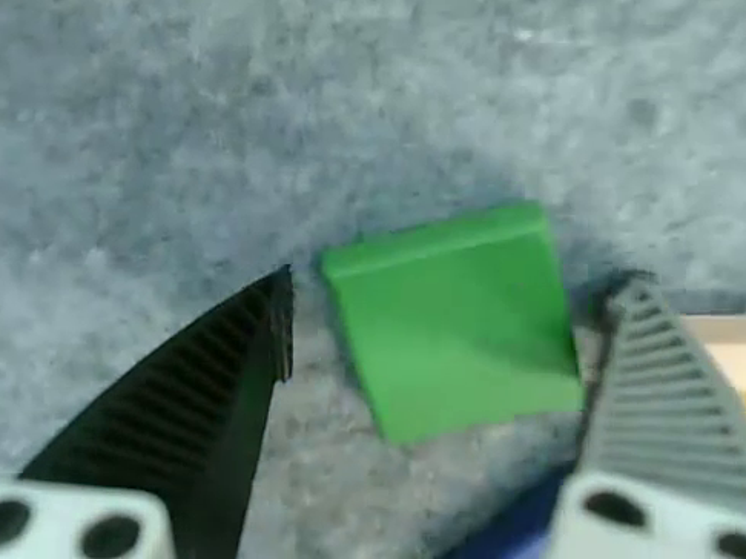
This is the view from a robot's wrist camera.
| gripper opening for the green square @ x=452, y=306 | 0.033m |
